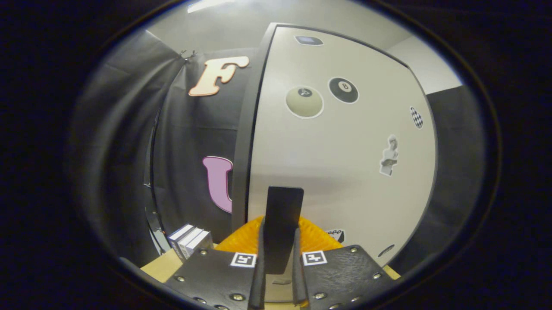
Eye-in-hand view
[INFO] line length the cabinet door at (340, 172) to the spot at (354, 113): 0.081 m
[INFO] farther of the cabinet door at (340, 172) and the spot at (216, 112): the spot at (216, 112)
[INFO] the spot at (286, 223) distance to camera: 0.105 m
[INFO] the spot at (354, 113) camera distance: 0.142 m
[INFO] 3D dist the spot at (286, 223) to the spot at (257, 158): 0.076 m
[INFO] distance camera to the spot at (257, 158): 0.140 m
